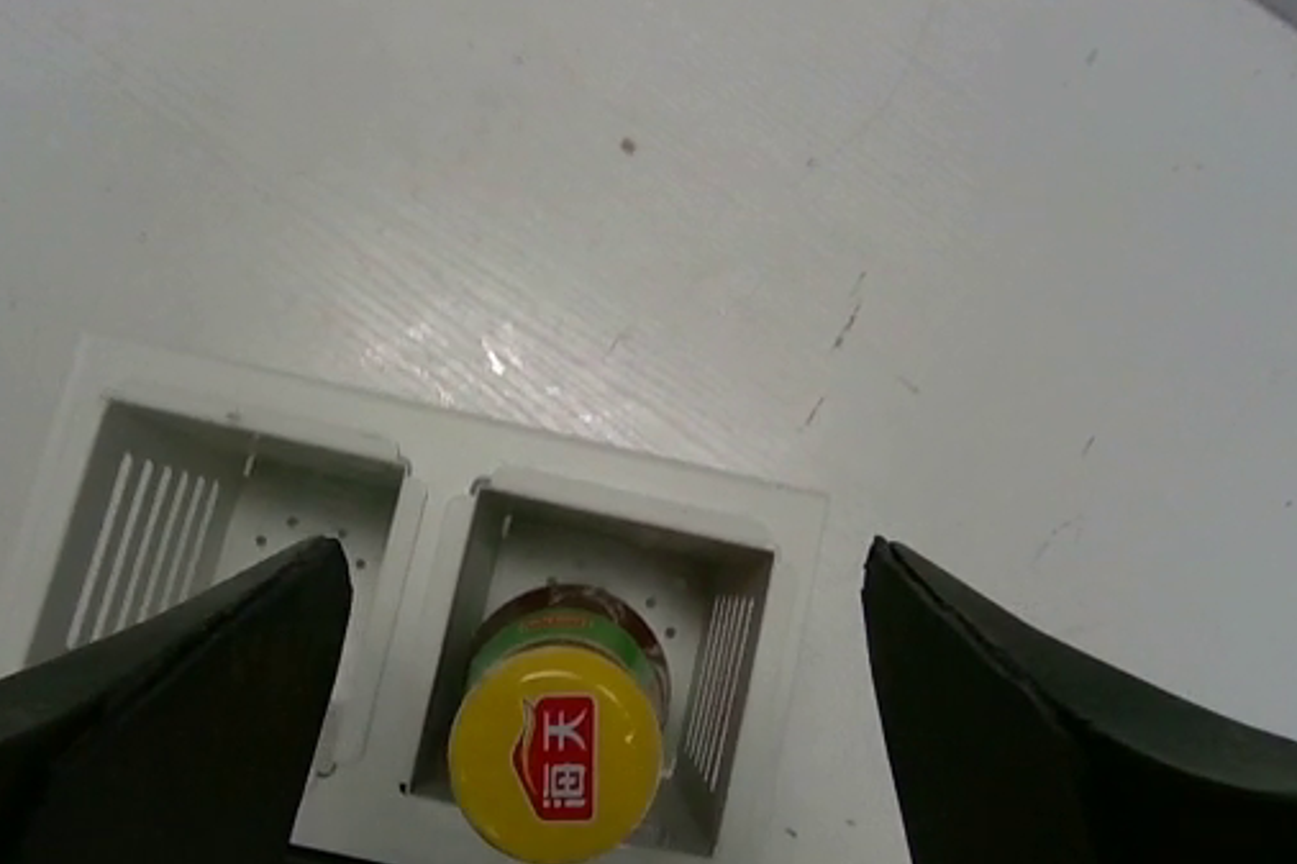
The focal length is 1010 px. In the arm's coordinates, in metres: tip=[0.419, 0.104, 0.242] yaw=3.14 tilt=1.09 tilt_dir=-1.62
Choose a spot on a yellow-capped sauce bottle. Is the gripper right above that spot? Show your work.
Yellow-capped sauce bottle: pixel (557, 726)
Where the gripper would land: (588, 596)
Offset right in the image ≈ -0.007 m
Offset up in the image ≈ -0.024 m
Image right, in the arm's axes = (cos(yaw), sin(yaw)) = (cos(3.14), sin(3.14)) = (-1.000, 0.002)
Image up, in the arm's axes = (-sin(yaw), cos(yaw)) = (-0.002, -1.000)
Move = offset right × image right + offset up × image up = -0.007 × (-1.000, 0.002) + (-0.024) × (-0.002, -1.000) = (0.007, 0.024) m
New position = tip + move = (0.419, 0.104) + (0.007, 0.024) = (0.426, 0.128) m
Distance to move = √(0.007² + 0.024²) = 0.025 m
Lined up (within 0.02 m)? 0.025 ≥ 0.02, so no
